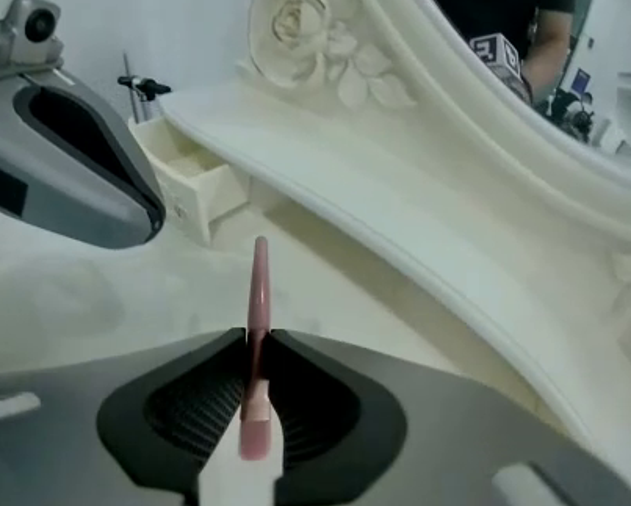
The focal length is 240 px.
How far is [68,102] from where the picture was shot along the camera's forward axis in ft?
0.20

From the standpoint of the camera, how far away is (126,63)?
48.6 centimetres

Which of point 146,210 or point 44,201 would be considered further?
point 146,210

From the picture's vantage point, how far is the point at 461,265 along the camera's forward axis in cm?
15.5

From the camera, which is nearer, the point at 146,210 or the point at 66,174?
the point at 66,174

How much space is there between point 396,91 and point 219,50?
0.33 meters

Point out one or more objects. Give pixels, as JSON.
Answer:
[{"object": "small cream open drawer", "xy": [185, 177]}, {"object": "slim pink makeup stick", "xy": [259, 284]}]

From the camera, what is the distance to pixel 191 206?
17.8 centimetres

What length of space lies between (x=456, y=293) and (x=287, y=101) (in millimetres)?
263

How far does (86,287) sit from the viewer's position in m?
0.16

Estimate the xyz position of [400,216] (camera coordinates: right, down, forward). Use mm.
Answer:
(61, -24, 169)

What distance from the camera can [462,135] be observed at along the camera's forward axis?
172 millimetres

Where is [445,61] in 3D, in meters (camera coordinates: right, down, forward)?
(0.106, -0.137, 0.140)

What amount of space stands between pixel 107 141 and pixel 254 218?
0.592 feet

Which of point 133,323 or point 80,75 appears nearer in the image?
point 133,323

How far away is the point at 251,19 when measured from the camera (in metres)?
0.20

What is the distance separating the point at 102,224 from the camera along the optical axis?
0.226ft

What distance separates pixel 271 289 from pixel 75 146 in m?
0.18
